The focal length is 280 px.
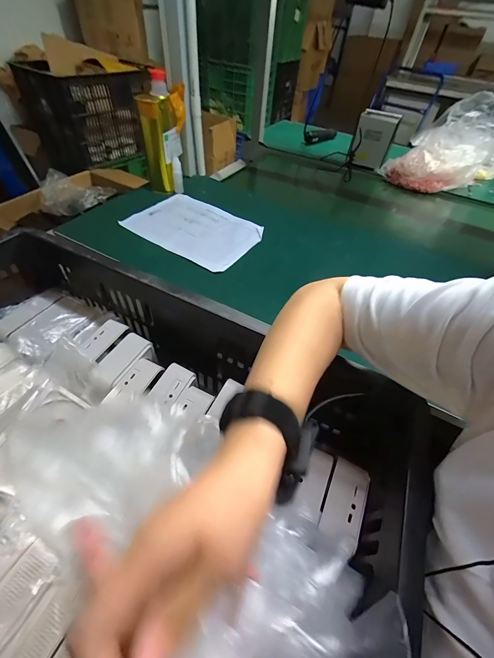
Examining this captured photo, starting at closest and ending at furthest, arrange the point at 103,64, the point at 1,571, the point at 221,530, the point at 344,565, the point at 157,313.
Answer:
the point at 221,530 < the point at 344,565 < the point at 1,571 < the point at 157,313 < the point at 103,64

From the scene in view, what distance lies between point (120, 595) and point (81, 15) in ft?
8.62

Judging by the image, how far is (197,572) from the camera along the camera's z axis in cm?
12.4

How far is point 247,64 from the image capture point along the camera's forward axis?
1913mm

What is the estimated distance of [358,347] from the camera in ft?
0.93

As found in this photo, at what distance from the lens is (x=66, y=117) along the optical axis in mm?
1408

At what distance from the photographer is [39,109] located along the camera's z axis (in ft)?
4.81

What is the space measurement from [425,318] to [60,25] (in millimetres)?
2673

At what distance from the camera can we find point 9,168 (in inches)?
56.23

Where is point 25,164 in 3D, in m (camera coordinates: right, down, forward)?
(-1.119, -0.828, 1.406)

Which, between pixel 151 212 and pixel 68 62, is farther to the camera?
pixel 68 62

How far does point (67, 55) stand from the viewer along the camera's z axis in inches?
54.76

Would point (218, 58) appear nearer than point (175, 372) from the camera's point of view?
No

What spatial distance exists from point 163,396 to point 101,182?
1609 mm

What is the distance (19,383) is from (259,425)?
16.19 inches

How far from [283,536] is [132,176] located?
6.106 feet

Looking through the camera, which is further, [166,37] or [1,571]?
[166,37]

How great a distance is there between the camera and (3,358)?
431mm

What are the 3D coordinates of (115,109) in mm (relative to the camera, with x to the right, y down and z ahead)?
(-700, -1164, 1478)

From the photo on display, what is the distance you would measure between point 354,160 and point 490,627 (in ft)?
3.74

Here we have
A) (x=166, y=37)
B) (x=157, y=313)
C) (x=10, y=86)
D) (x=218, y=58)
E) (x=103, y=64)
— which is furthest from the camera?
(x=218, y=58)

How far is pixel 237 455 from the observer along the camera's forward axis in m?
0.16

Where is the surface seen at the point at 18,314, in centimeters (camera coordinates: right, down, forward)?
(-39.9, -2.6, 48.6)
